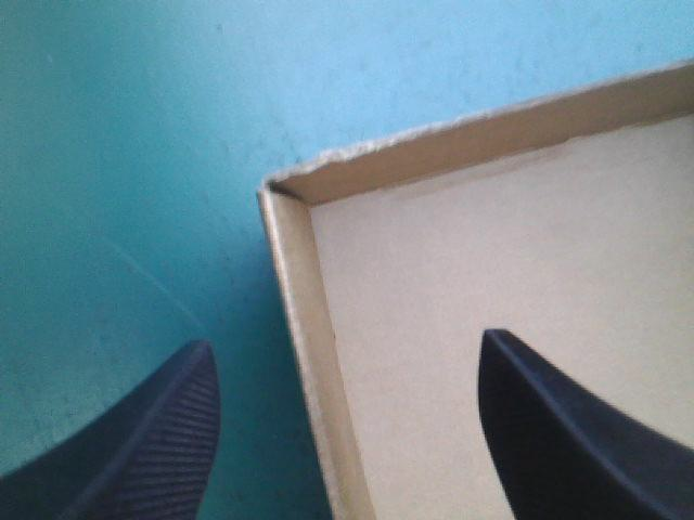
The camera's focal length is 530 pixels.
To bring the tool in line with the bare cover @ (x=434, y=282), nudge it right.
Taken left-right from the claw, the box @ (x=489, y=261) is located three inches to the right.
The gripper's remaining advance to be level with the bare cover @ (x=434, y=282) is five inches.
